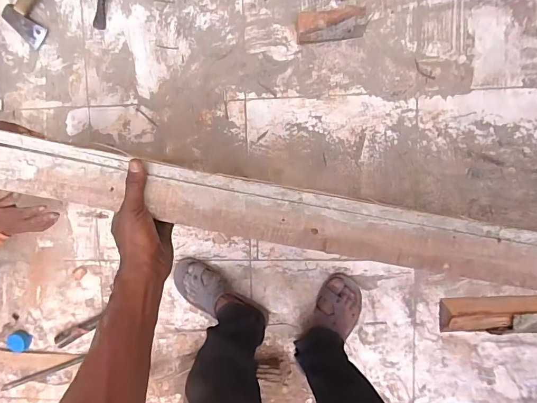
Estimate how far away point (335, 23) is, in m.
0.821
